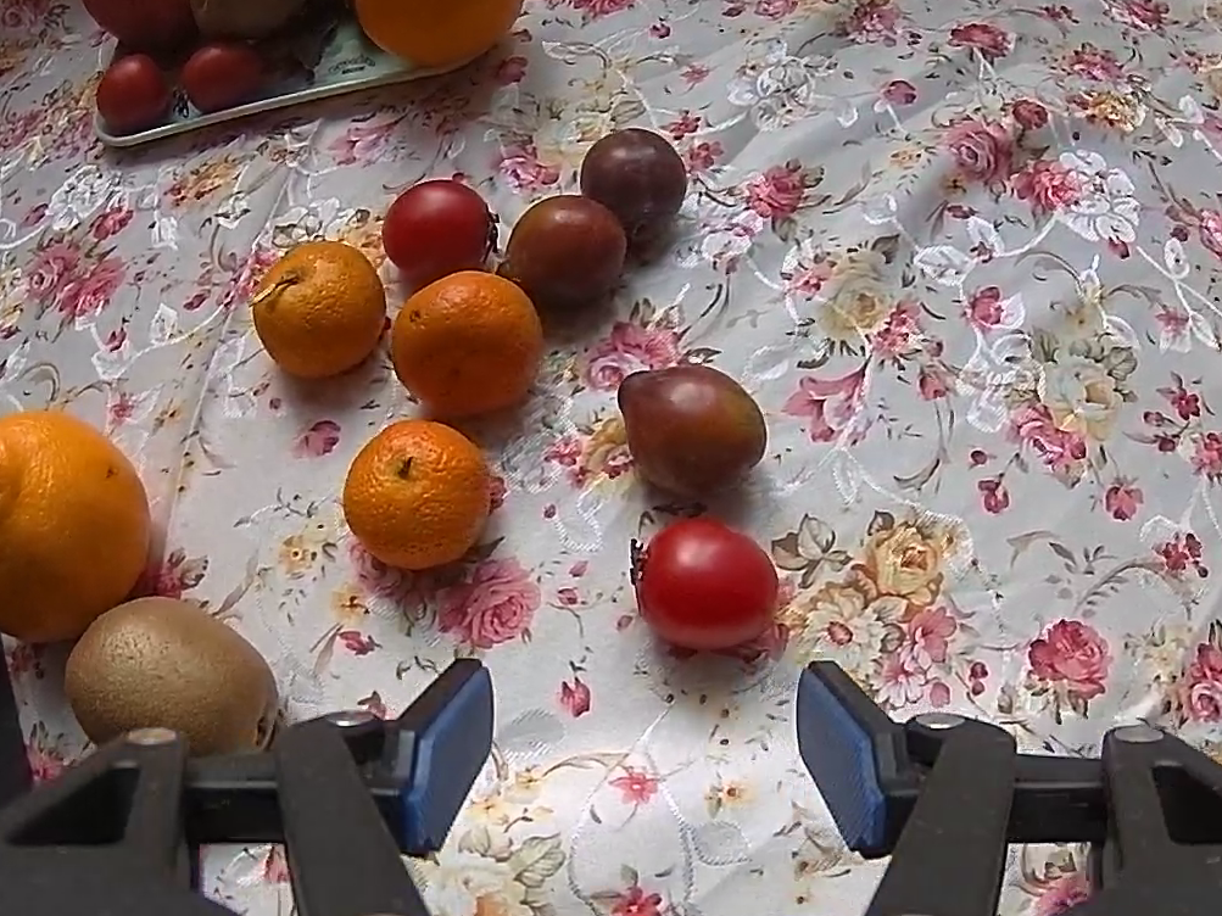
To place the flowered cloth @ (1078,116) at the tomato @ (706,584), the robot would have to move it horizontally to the left in the image.
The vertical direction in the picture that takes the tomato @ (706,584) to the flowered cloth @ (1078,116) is up.
